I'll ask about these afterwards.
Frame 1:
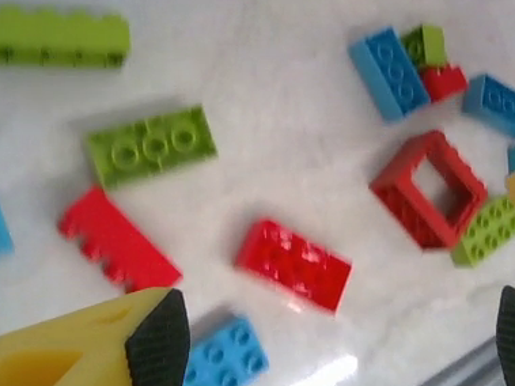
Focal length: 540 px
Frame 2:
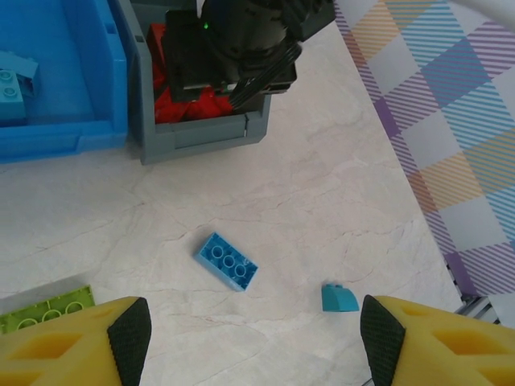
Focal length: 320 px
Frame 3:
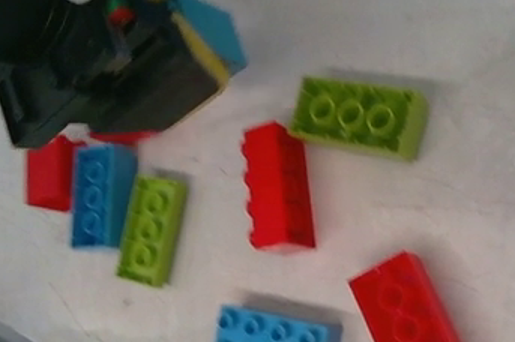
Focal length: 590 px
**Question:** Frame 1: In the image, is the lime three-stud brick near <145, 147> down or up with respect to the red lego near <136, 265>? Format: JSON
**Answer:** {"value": "up"}

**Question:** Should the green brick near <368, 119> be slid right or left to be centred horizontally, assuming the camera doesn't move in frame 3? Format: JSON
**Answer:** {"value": "left"}

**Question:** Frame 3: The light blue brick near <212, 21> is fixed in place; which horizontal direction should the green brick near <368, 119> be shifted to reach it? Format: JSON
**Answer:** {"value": "left"}

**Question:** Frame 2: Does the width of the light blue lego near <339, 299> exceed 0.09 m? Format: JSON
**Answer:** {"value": false}

